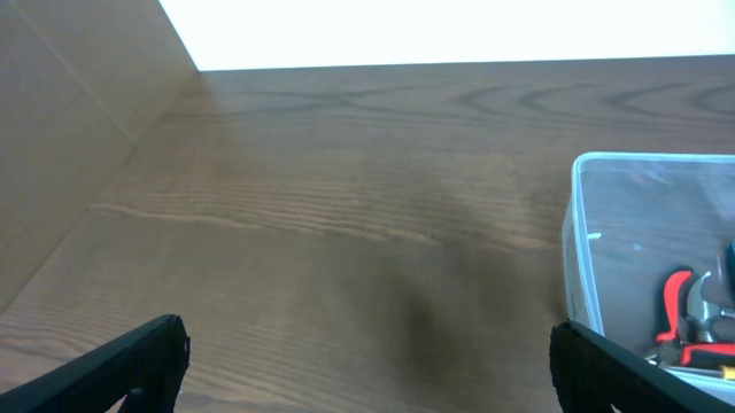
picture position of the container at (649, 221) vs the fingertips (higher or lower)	higher
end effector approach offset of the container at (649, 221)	26.5 cm
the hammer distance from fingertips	35.2 cm
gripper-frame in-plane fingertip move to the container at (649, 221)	right: 28.7 cm, down: 10.9 cm
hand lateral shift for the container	right: 28.7 cm
